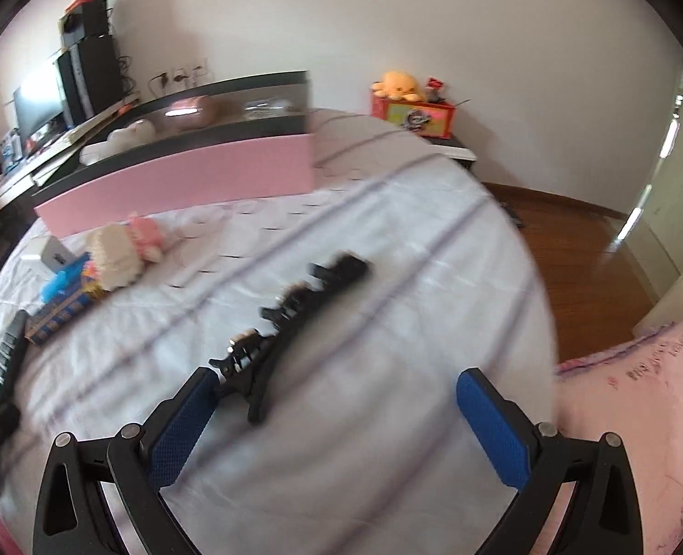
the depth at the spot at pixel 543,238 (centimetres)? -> 131.9 centimetres.
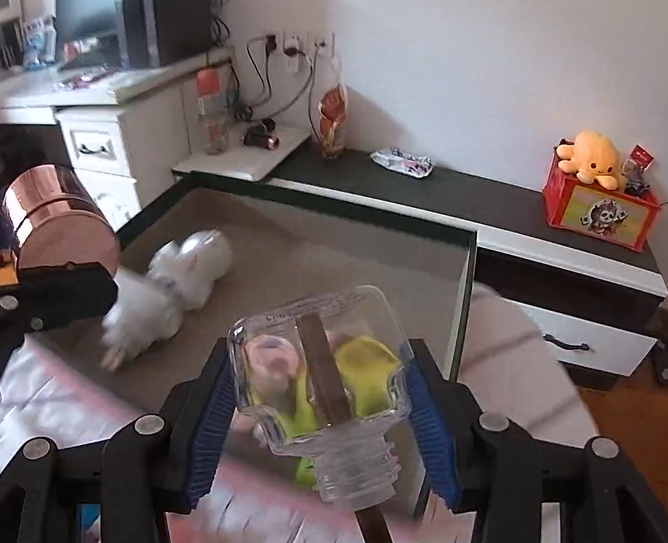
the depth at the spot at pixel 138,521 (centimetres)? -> 4.9 centimetres.
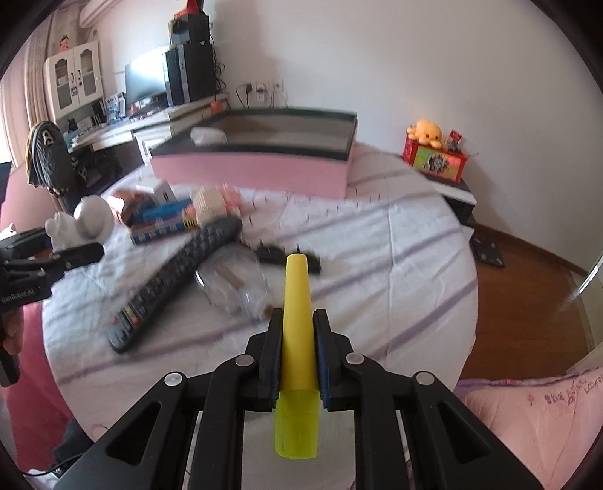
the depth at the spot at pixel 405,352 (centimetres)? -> 12.7 centimetres.
